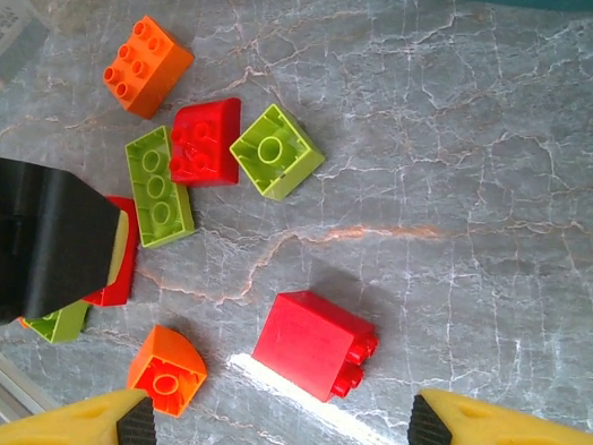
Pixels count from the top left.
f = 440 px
(1) Estimate the left/right move needed to align the gripper with the red lego seen at <316, 343>. Report lengths in centimeters.
Solution: right 1.5 cm
(2) To center the orange lego seen at <151, 65> on the gripper's axis, what sideways and vertical motion is required? Report lengths in centimeters.
Solution: left 7.4 cm and up 5.4 cm
(3) Are my fingertips within 10 cm of the lime green brick seen at <276, 153>?
Solution: no
